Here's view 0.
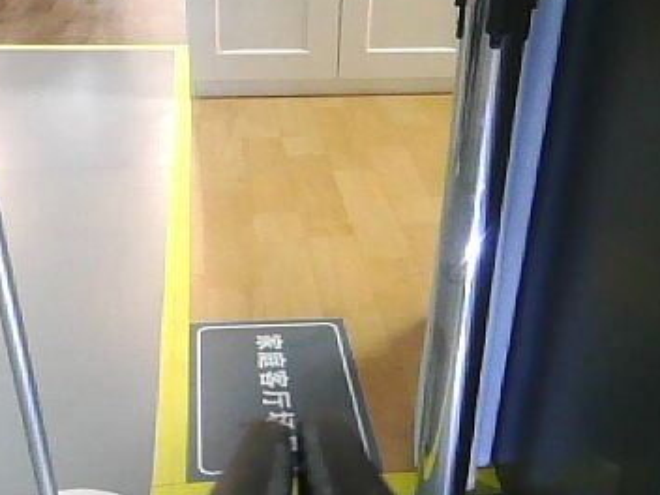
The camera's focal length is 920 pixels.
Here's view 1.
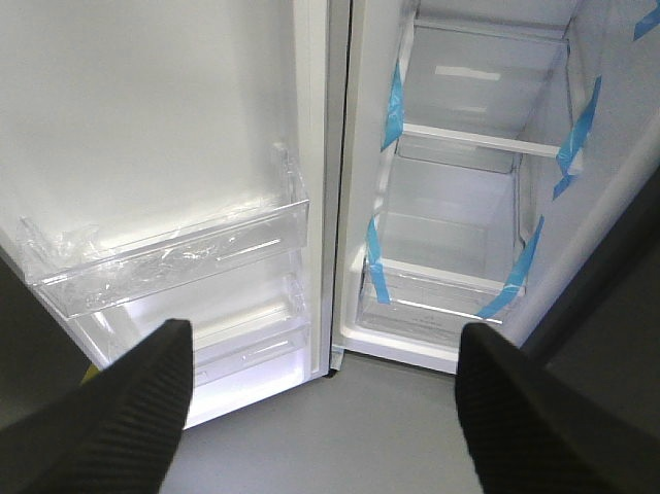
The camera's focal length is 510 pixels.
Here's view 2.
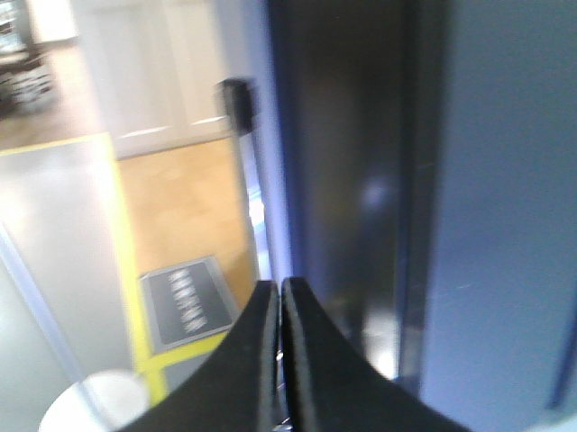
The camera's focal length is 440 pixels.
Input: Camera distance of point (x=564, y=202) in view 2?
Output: 0.74 metres.
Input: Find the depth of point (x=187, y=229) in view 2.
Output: 2.04 metres.
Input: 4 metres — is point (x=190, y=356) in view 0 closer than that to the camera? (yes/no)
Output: Yes.
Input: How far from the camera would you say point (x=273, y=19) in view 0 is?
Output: 2.89 metres.
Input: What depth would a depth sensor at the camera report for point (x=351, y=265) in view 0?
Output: 2.03 metres.
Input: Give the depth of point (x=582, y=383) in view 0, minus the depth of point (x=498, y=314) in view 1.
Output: 0.14 metres.
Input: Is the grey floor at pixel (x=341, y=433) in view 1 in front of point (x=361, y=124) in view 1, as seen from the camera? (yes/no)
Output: No.
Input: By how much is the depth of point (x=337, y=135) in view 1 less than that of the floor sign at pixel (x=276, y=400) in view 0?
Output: 1.02 metres.
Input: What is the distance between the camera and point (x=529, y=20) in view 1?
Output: 0.95 metres.
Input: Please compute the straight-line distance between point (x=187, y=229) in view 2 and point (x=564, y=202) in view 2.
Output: 1.58 metres.
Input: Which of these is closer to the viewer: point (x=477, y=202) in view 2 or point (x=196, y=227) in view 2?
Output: Point (x=477, y=202) in view 2.
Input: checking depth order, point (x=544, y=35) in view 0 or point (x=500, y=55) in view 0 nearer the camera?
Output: Point (x=500, y=55) in view 0.
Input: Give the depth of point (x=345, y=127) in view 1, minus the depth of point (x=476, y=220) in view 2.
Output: -0.11 metres.
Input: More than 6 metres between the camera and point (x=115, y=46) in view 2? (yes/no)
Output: No.
